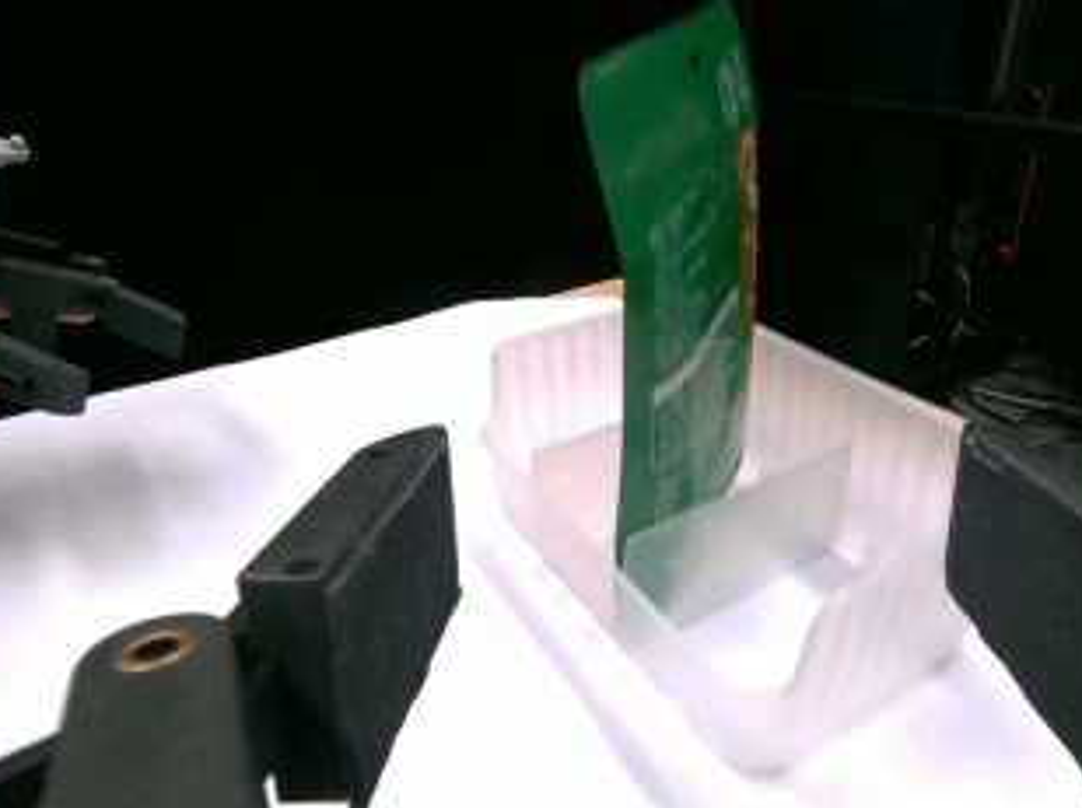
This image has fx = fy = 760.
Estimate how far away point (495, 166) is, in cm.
134.3
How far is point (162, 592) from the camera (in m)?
0.359
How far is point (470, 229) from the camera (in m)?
1.368
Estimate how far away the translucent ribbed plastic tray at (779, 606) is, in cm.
33.6
